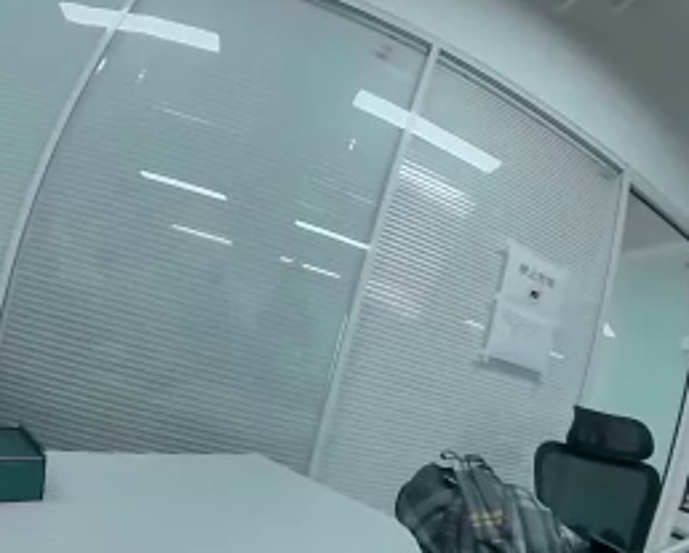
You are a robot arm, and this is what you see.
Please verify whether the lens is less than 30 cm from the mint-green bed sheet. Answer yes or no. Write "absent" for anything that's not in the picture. absent
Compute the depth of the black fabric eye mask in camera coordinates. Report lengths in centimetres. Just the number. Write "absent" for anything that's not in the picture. absent
